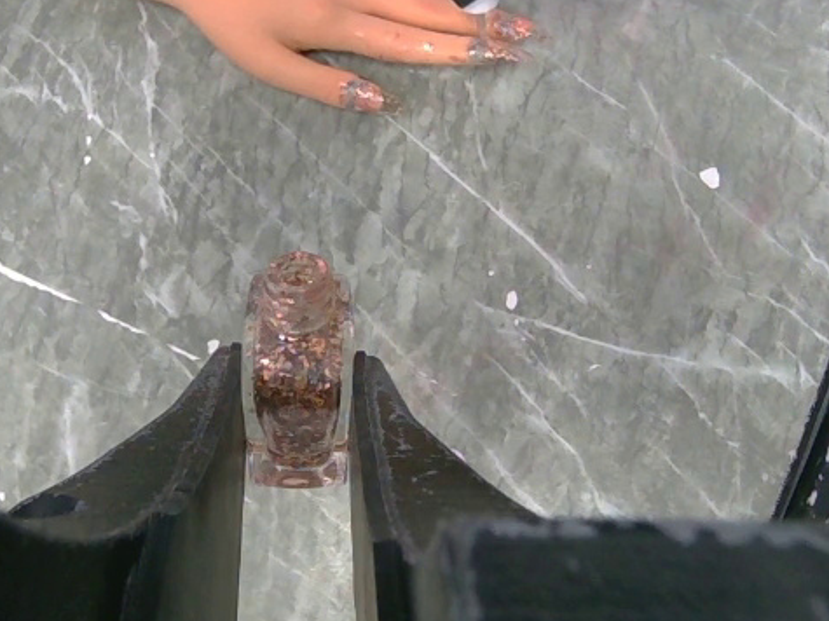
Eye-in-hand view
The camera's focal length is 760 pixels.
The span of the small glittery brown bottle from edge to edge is 1.9cm.
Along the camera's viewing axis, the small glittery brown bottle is 13.3cm out.
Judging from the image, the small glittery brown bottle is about 4.5cm long.
